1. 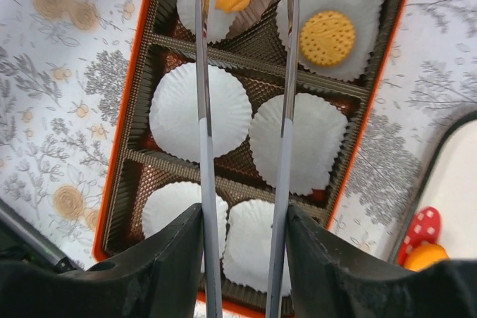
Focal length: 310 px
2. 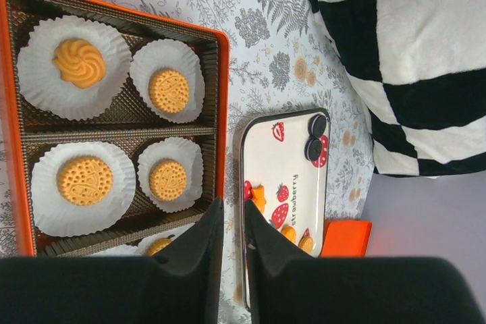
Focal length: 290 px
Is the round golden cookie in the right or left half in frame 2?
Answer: Left.
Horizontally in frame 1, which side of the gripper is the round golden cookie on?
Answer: Right.
